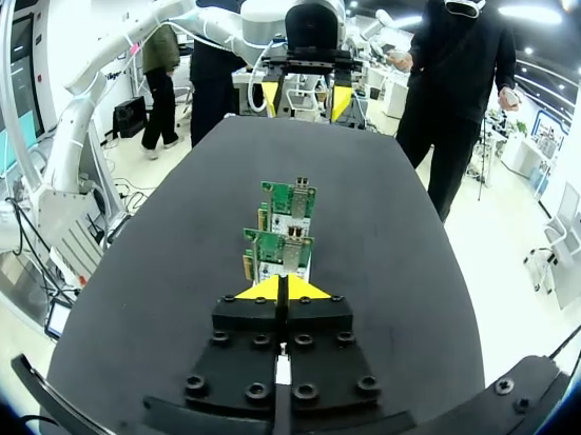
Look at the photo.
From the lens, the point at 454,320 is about 261 millimeters away.
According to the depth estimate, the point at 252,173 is 526 millimeters from the camera.
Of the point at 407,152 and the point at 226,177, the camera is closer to the point at 226,177.
